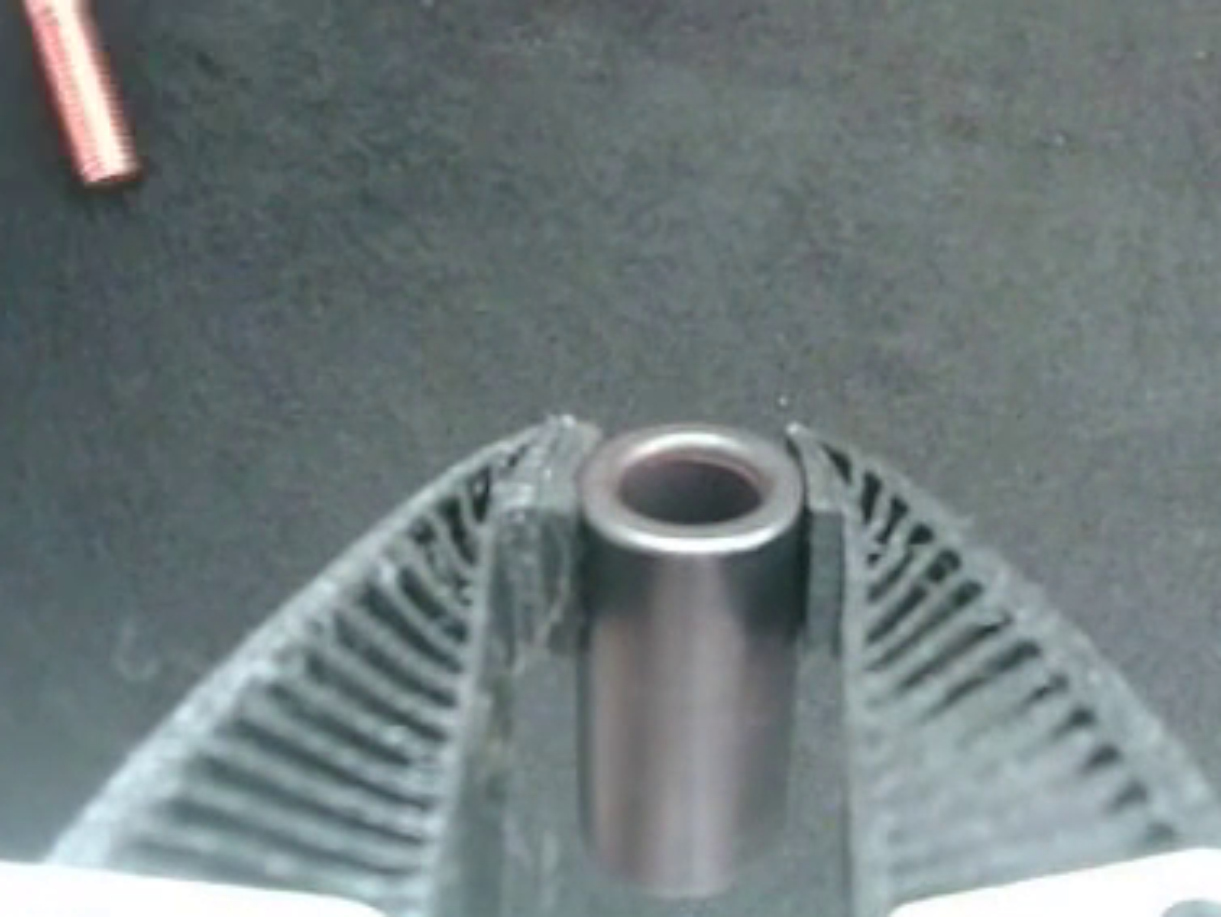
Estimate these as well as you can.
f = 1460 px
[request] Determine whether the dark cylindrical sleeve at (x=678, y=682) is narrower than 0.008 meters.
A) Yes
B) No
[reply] B
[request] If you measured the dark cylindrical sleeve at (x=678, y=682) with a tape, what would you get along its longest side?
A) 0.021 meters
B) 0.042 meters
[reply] B
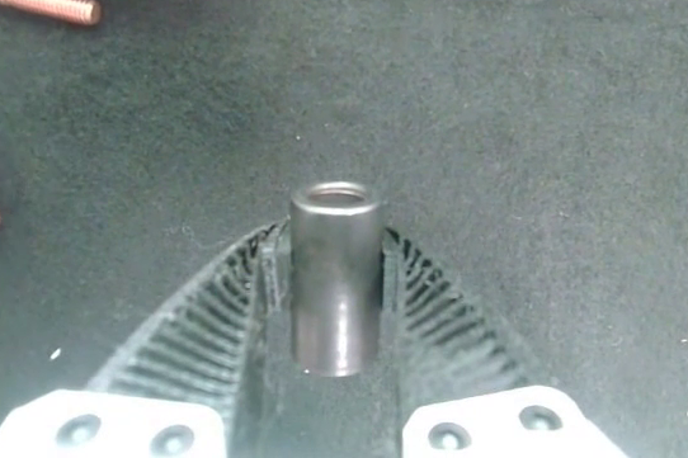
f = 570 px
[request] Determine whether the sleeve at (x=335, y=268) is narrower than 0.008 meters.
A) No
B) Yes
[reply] A
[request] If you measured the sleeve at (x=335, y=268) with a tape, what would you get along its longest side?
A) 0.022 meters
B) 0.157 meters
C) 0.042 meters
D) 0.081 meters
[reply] C
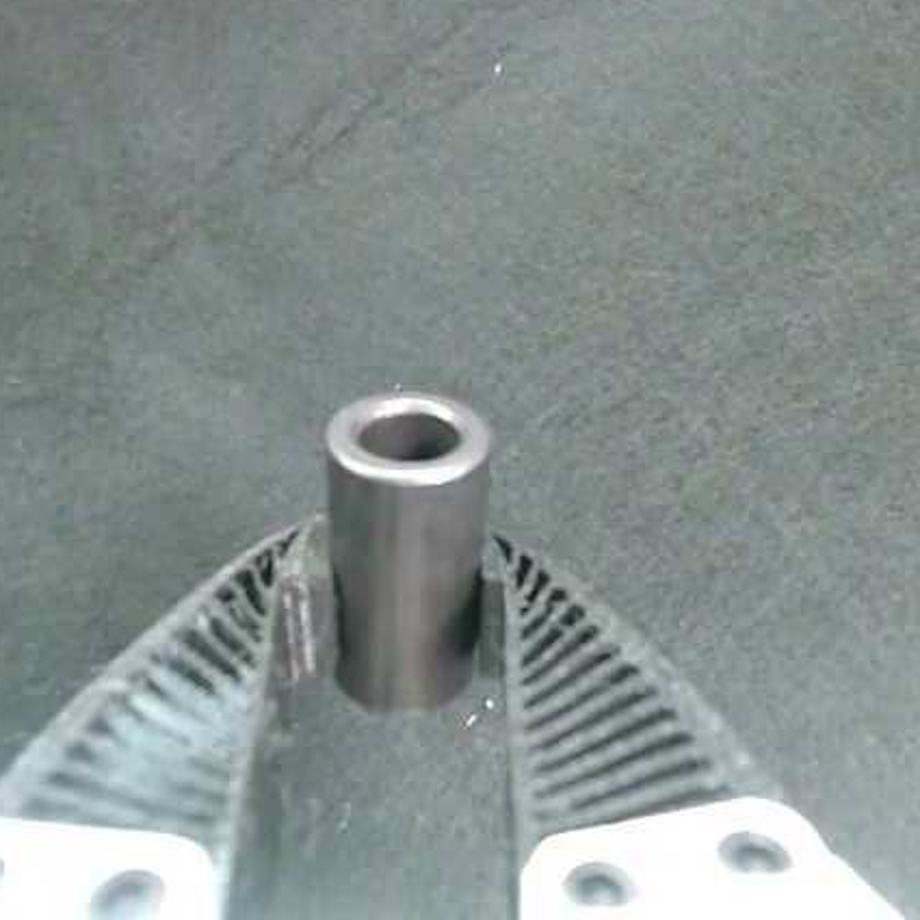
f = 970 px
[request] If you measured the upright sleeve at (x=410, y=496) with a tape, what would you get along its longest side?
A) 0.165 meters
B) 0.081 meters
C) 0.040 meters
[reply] C
